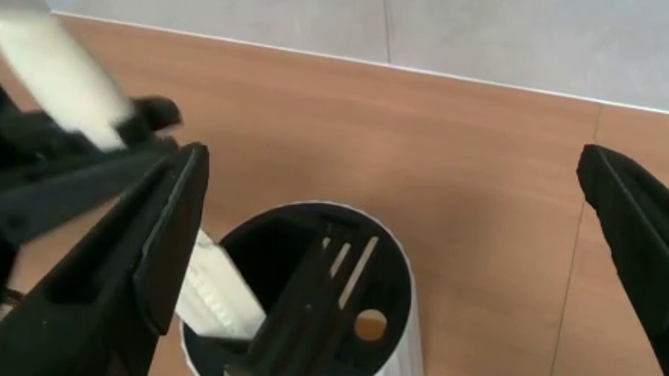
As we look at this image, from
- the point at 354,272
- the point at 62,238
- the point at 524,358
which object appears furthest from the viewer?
the point at 62,238

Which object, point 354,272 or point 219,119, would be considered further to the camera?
point 219,119

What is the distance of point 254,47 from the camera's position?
2.935 ft

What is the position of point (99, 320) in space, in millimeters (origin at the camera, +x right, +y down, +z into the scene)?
(-34, 19, 75)

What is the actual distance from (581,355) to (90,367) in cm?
48.6

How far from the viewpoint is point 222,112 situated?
812 millimetres

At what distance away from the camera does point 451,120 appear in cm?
70.9

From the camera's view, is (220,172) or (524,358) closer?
(524,358)

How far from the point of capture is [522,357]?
465 mm

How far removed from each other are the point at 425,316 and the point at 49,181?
391 millimetres

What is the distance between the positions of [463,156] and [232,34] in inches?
19.47

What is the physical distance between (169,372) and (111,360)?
1.507 feet

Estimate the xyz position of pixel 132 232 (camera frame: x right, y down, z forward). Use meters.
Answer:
(-0.037, 0.008, 0.092)

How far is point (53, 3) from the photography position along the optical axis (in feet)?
3.463

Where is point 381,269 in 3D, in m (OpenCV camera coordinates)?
(0.030, 0.051, 0.312)

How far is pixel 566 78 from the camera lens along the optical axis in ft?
2.135

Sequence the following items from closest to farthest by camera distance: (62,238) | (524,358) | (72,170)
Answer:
(72,170) < (524,358) < (62,238)

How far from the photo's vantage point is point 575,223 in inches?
21.87

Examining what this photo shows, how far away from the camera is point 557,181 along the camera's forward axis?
0.598 meters

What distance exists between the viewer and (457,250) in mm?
555

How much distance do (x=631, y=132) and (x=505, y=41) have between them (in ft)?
0.661

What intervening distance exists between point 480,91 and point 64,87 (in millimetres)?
622

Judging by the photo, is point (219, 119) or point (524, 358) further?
point (219, 119)
